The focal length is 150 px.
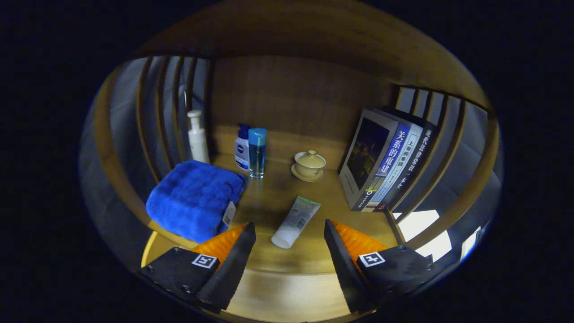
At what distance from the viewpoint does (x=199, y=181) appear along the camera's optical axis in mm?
245

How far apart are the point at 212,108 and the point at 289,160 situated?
30.6cm

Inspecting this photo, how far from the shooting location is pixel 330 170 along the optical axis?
46.3 cm

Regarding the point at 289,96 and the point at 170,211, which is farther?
the point at 289,96

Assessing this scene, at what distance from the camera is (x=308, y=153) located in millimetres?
368

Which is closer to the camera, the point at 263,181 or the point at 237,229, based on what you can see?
the point at 237,229

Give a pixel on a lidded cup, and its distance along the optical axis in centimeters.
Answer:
[309,165], 35.4 centimeters

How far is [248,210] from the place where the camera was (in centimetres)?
28.1

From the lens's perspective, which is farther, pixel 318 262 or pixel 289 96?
pixel 289 96

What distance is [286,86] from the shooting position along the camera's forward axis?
12.71 inches

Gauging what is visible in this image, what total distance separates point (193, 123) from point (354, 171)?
412mm

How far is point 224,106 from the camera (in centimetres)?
35.3

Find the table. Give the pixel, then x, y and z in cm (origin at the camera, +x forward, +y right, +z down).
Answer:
(269, 202), at (31.1, -4.8, 8.7)

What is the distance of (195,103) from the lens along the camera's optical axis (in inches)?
10.66

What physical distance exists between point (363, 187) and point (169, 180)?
40.0 cm

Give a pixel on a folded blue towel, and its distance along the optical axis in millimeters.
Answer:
[195, 199], 209 millimeters

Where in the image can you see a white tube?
(296, 222)

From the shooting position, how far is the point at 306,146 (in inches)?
16.90

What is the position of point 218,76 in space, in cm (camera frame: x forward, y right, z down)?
(29.3, -20.1, -28.8)

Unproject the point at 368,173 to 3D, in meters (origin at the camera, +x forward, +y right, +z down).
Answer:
(0.278, 0.163, 0.014)

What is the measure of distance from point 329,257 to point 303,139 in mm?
347
